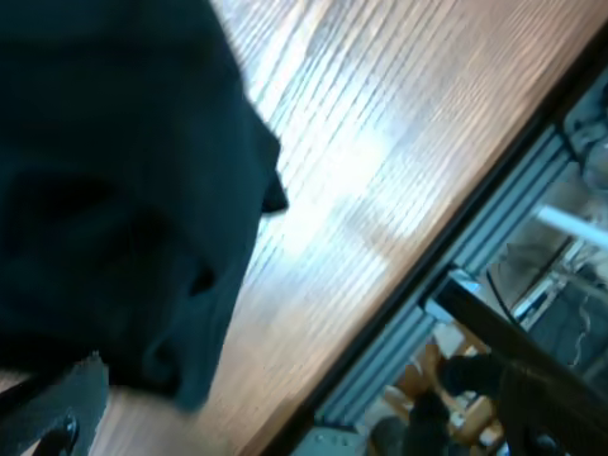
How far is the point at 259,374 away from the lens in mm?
317

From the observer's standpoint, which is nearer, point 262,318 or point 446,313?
point 262,318

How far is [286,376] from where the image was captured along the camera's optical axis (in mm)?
333

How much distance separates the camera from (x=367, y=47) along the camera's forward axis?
23.2 centimetres

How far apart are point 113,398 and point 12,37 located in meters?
0.22

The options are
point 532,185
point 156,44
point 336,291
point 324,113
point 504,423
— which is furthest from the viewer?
point 532,185

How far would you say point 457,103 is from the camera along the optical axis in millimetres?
279

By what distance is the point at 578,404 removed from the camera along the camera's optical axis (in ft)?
0.23

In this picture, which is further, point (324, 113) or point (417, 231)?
point (417, 231)

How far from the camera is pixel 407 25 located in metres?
0.24

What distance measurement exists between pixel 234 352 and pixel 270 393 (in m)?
0.06

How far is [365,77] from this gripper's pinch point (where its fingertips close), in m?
0.19

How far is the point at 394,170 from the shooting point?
282 mm

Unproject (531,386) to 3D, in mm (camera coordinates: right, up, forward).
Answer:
(46, -32, 82)

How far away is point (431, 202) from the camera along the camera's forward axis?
31.2 cm

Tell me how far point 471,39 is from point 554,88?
0.10 metres

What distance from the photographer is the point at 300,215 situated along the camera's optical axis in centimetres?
26.5

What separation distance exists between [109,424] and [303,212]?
19.4 cm

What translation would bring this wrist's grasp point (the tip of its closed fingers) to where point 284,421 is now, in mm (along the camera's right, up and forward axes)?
(-17, -136, 264)

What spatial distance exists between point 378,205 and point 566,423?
0.23 m

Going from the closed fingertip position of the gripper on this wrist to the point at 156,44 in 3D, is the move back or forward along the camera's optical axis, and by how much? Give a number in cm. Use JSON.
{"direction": "forward", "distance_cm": 6.9}

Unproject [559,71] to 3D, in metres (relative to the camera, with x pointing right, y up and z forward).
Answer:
(0.193, 0.118, 0.307)

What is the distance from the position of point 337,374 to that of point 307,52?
256 mm

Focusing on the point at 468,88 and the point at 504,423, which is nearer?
the point at 504,423

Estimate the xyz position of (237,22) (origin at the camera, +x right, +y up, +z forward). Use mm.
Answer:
(-32, 98, 196)

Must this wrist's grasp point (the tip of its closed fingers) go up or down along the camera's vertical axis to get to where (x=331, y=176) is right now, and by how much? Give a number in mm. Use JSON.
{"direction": "up", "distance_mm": 66}

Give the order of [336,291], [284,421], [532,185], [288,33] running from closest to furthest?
[288,33] → [336,291] → [532,185] → [284,421]
